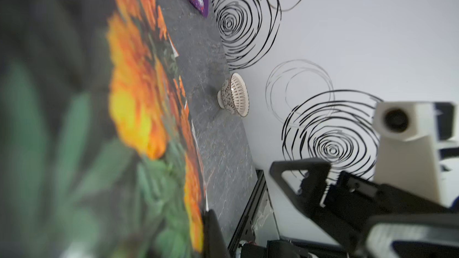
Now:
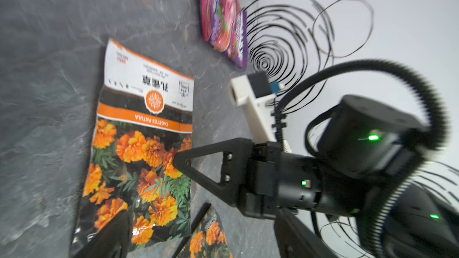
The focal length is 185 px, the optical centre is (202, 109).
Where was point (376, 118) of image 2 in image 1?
moved
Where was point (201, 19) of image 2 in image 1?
out of view
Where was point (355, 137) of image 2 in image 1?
moved
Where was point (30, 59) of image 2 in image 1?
out of view
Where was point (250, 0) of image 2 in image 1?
out of view
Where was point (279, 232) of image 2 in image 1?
on the gripper
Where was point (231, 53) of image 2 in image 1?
out of view
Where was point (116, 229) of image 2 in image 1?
on the gripper
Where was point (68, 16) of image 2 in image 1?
out of view
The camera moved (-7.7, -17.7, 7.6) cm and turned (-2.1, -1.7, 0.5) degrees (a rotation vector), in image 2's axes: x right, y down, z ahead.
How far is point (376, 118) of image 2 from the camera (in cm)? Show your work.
Match in image 1: it moved, so can't triangulate
Estimated depth ≈ 15.1 cm
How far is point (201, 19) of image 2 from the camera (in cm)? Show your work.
Match in image 1: out of view, so can't triangulate
Estimated depth ≈ 31.5 cm
